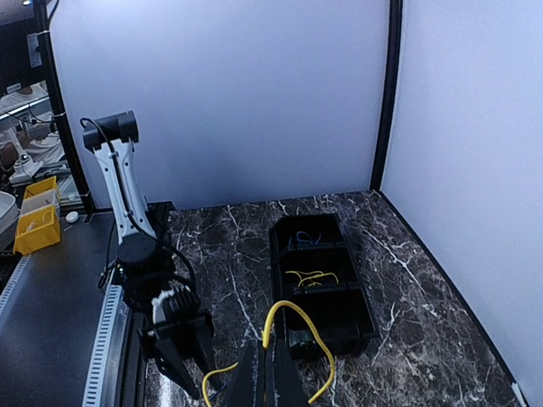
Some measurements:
The real-world distance between pixel [220, 359] and pixel [457, 264] is approximately 23.5 inches.
In the real scene, pixel [60, 309] and pixel [274, 64] are separated by 33.5 inches, point to point.
The offset in depth of pixel [274, 64] relative to pixel [53, 383] is 13.6 inches.
